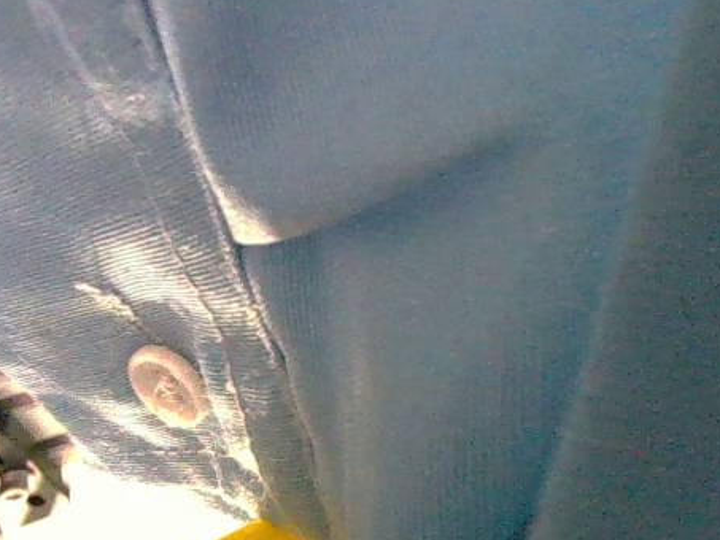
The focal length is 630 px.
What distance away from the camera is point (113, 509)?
0.951 feet

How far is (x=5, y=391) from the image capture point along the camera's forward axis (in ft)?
0.73

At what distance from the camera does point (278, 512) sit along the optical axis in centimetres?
8.4

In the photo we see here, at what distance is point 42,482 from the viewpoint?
25.1 cm

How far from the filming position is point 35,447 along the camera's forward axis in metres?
0.24

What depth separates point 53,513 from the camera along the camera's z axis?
0.27m
